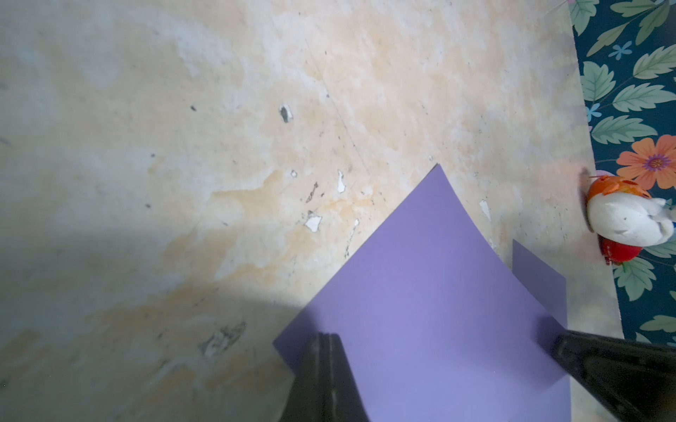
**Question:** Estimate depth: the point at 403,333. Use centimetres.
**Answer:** ~11.5 centimetres

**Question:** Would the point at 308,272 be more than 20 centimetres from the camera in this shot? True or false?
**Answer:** False

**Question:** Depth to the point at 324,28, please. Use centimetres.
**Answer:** ~11.8 centimetres

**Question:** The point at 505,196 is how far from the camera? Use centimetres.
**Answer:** ~20.2 centimetres

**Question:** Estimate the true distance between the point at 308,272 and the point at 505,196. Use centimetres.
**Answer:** ~19.3 centimetres

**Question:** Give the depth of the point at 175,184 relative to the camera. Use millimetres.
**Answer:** ~78 millimetres

